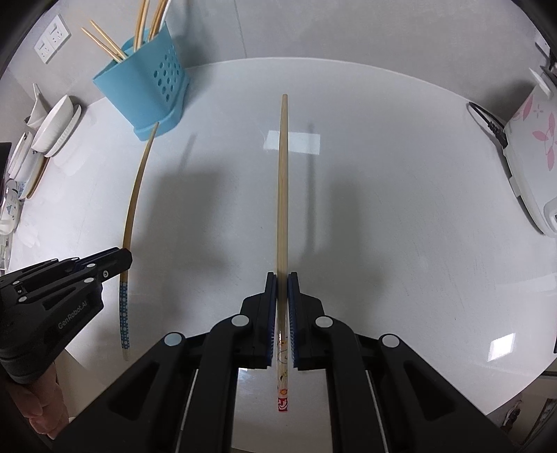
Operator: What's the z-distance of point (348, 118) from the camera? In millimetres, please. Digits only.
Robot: 233
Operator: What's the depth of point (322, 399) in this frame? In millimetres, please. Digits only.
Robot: 148
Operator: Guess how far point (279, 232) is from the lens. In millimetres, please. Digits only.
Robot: 132
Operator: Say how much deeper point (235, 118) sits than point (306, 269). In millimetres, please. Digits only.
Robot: 59
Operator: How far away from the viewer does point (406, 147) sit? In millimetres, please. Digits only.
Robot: 218
